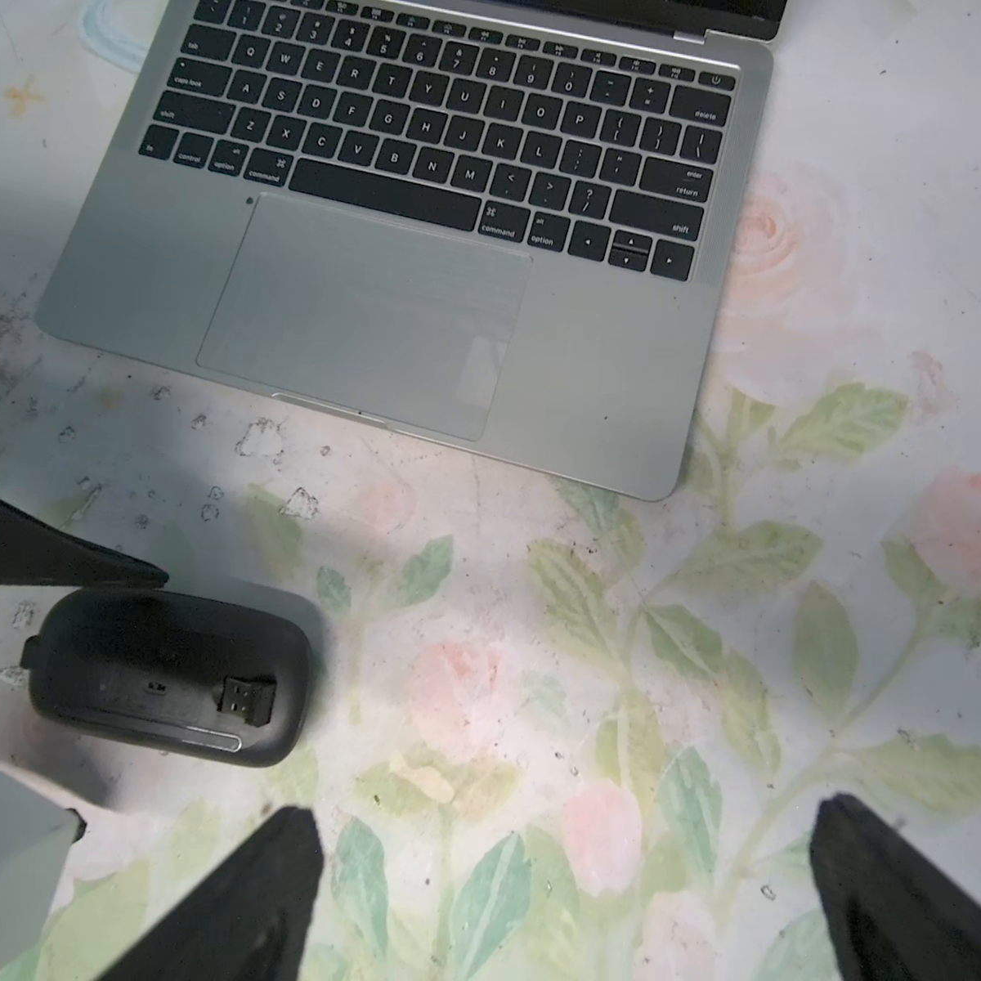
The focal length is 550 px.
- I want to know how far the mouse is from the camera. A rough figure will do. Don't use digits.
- twenty-one centimetres
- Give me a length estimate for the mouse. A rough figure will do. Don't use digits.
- twelve centimetres
